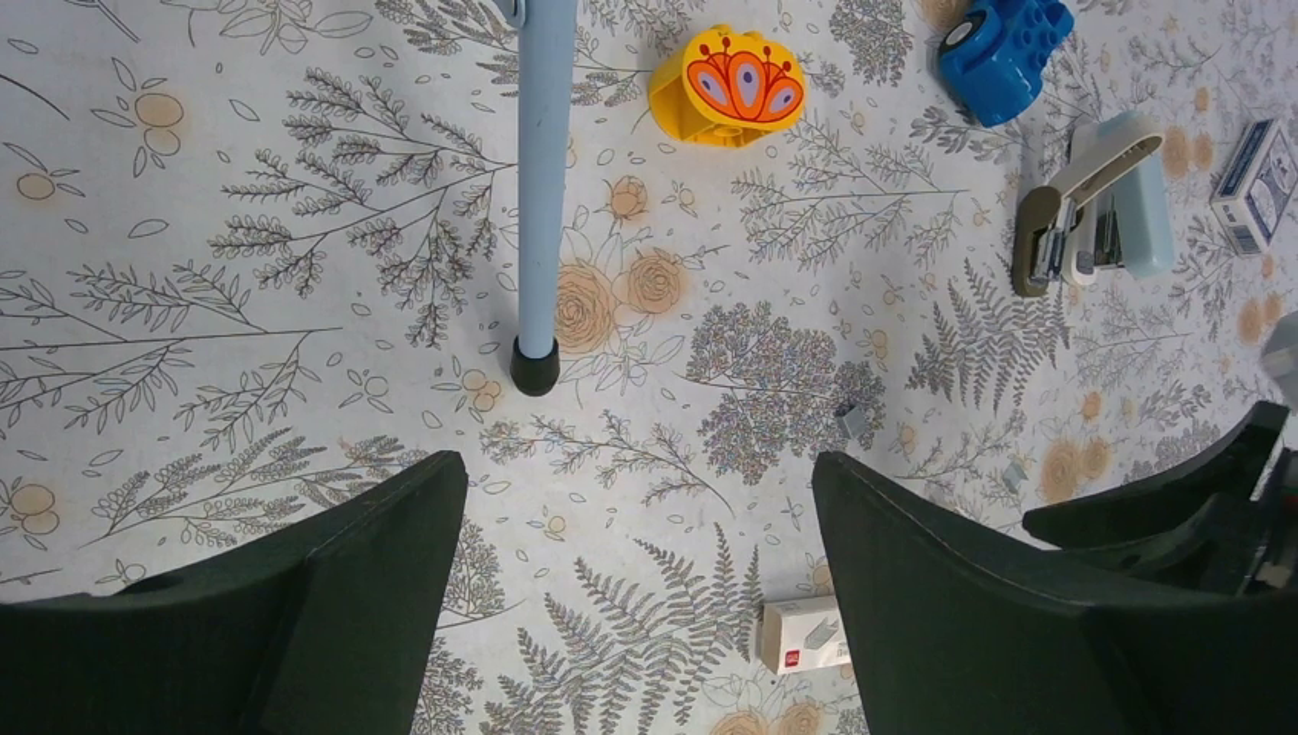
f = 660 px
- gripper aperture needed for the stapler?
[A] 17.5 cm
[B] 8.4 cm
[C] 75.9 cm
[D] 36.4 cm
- [B] 8.4 cm
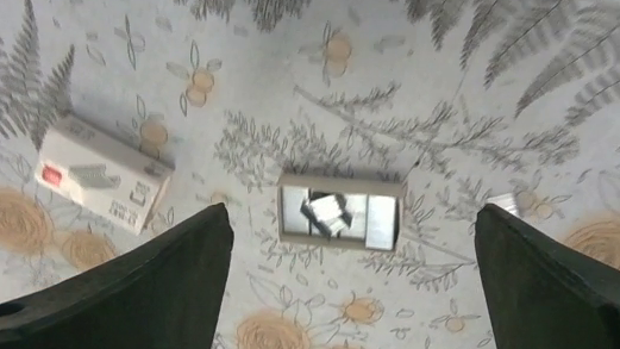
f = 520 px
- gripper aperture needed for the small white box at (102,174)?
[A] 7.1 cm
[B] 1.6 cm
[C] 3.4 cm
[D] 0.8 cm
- [C] 3.4 cm
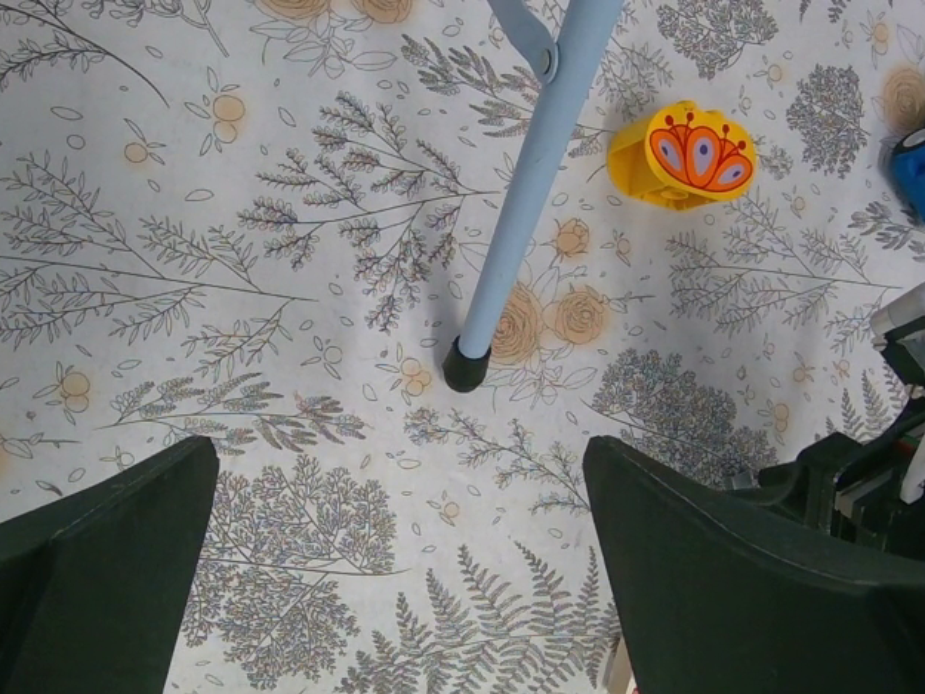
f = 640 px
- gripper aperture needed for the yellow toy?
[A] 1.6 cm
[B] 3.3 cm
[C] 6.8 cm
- [C] 6.8 cm
